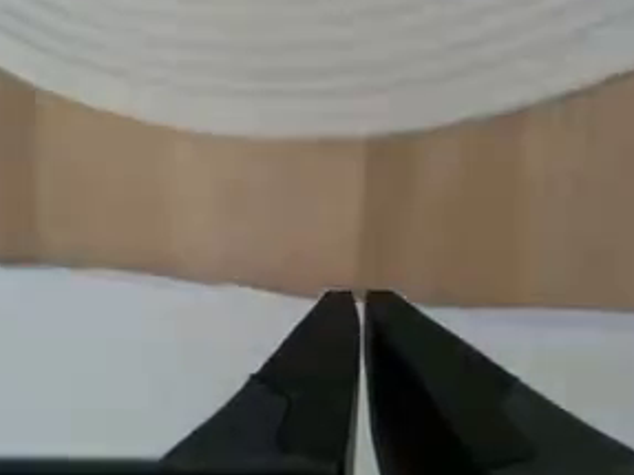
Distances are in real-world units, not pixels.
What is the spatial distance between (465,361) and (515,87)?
88mm

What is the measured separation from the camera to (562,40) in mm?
149

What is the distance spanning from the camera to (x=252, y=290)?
0.592 feet

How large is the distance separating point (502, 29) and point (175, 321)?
0.354 ft

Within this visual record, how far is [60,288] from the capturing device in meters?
0.199

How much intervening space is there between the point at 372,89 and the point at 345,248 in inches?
1.48

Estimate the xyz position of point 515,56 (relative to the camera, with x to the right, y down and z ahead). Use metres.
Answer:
(0.042, -0.039, 0.152)

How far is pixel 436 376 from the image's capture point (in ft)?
0.259

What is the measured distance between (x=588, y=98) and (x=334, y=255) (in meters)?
0.066

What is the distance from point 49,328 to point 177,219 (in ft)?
0.176

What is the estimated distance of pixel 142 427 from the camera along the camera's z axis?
19.7 cm

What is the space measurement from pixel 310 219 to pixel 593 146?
0.065m

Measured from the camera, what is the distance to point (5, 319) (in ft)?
0.677

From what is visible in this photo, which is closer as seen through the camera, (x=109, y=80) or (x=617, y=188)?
(x=617, y=188)

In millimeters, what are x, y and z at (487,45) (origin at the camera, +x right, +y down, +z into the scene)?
(36, -41, 154)

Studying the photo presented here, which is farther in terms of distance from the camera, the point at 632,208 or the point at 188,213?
the point at 188,213

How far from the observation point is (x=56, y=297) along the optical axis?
200 mm

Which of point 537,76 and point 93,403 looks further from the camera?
point 93,403

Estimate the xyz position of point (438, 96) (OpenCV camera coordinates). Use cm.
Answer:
(2.7, -3.1, 15.9)

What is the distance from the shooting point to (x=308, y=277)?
0.175 meters

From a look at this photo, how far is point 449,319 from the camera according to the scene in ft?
0.545
